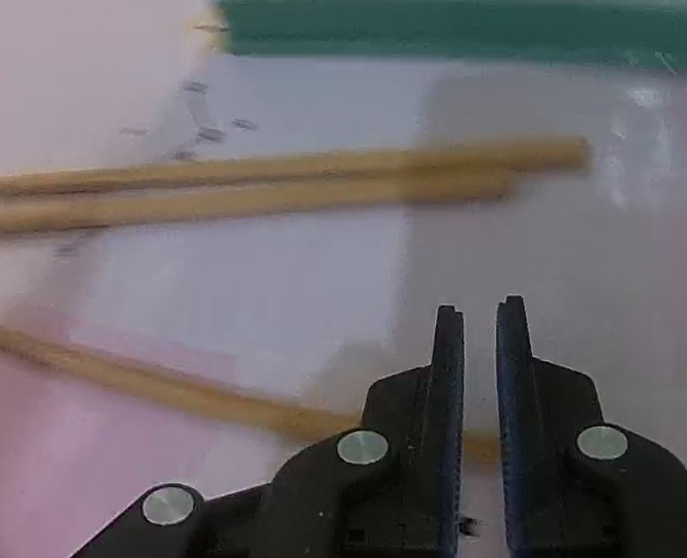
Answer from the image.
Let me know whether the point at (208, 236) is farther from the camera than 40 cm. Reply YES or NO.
NO.
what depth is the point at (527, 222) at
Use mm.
About 149 mm.
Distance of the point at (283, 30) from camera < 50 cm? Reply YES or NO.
YES.
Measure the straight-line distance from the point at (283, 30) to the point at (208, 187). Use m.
About 0.063 m.
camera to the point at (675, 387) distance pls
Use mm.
About 120 mm.
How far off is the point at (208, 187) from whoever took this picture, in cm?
About 18.4 cm.
